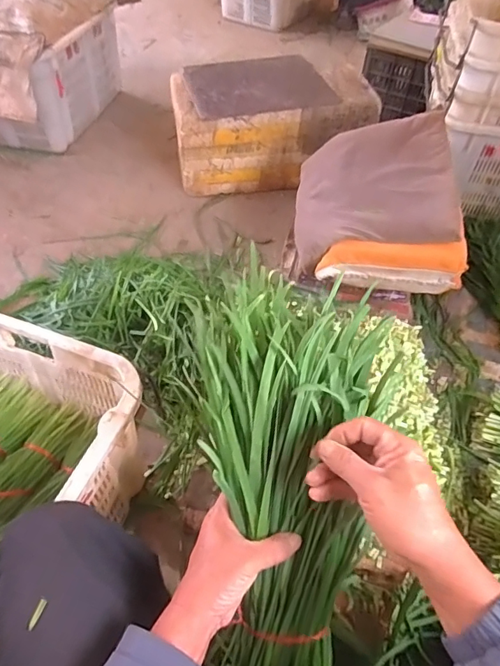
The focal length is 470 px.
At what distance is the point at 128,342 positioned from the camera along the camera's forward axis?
3.809 ft

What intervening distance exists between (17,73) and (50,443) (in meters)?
1.39

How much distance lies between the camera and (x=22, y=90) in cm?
161.1

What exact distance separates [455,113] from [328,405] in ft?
3.54

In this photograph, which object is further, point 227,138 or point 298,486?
point 227,138

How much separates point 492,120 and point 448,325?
0.54 m

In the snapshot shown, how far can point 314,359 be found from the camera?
18.10 inches

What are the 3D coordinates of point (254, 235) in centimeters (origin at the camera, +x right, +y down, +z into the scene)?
(1.5, -31.3, 150.9)

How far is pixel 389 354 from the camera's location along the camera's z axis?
83.6 cm

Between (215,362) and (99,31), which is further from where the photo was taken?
(99,31)

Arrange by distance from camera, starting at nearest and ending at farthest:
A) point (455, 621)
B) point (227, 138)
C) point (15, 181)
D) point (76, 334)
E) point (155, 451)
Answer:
point (455, 621) < point (155, 451) < point (76, 334) < point (227, 138) < point (15, 181)

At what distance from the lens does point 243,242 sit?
1.50m

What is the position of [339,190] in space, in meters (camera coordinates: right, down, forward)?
(0.216, -0.345, 1.136)

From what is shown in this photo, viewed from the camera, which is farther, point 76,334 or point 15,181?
point 15,181

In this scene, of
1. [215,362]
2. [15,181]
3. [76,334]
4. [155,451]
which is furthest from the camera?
[15,181]

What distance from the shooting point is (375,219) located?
104.8 centimetres

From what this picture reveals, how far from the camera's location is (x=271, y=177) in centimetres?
161.9

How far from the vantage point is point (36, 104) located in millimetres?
1656

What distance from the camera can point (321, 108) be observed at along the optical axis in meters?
1.45

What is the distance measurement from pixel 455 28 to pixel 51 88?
1.31 metres

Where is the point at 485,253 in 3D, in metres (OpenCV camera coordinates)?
(0.647, -0.220, 1.296)

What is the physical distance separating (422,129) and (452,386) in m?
0.63

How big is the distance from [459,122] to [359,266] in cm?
51.4
